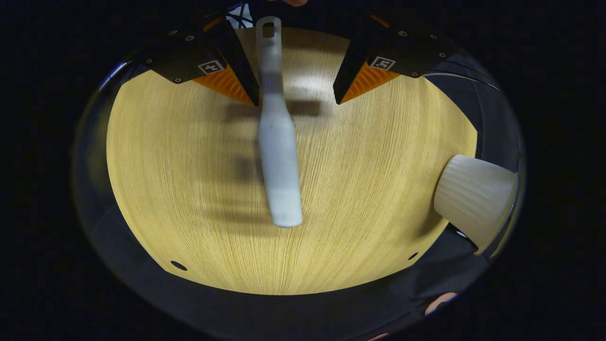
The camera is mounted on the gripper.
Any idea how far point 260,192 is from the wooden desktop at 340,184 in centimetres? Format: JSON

{"result_cm": 11.7}

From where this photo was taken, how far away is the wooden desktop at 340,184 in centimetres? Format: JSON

{"result_cm": 22.0}

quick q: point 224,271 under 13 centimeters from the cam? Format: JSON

{"result": false}

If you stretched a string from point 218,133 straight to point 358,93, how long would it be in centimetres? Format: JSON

{"result_cm": 17.4}

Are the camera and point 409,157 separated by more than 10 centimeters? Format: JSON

{"result": true}

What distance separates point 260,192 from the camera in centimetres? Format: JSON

{"result_cm": 20.4}

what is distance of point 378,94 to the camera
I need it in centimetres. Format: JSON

{"result_cm": 18.9}

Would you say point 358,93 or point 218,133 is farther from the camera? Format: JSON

{"result": "point 218,133"}

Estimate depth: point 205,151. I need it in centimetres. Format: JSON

{"result_cm": 17.7}

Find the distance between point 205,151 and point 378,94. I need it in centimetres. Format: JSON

{"result_cm": 27.4}

